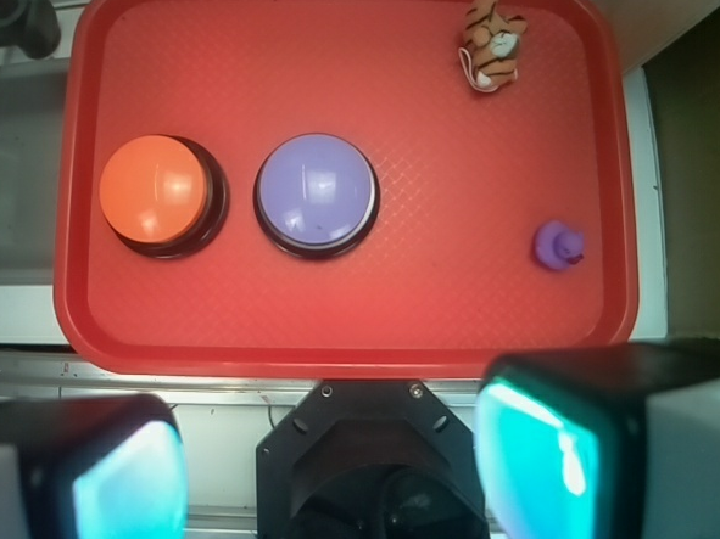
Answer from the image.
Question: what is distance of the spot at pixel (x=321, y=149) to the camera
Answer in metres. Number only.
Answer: 0.260

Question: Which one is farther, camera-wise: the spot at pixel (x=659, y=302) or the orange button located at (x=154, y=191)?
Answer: spot at pixel (x=659, y=302)

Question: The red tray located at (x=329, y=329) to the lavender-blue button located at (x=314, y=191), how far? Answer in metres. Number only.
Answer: 0.096

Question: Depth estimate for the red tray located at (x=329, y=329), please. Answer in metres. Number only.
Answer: 0.284

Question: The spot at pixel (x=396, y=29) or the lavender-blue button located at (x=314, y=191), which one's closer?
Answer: lavender-blue button located at (x=314, y=191)

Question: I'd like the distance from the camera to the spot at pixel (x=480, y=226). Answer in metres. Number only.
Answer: 0.298

